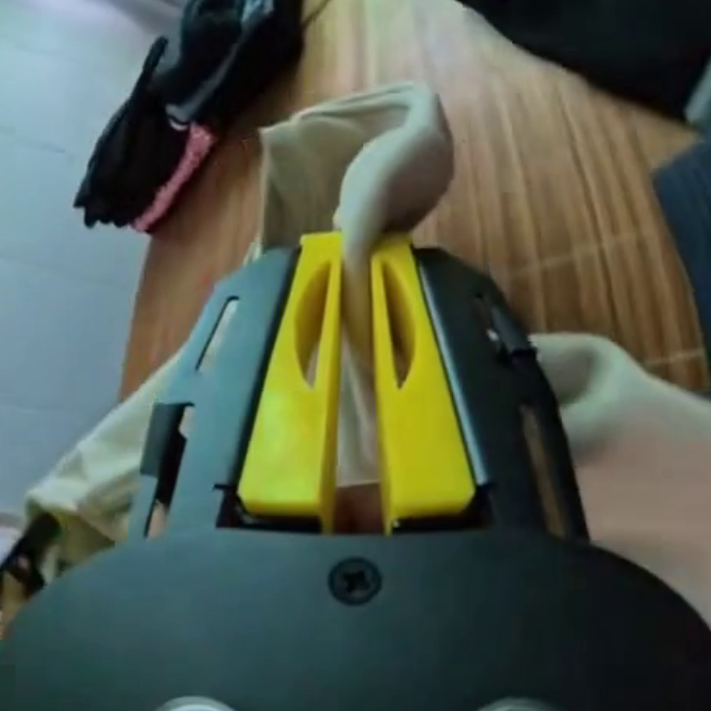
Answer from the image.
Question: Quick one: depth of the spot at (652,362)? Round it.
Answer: 19 centimeters

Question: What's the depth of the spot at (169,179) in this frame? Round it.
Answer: 93 centimeters

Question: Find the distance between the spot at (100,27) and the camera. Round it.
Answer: 160 centimeters

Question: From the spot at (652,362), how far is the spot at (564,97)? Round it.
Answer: 18 centimeters

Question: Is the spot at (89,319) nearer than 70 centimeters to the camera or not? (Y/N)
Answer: N

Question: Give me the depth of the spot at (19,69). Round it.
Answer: 137 centimeters

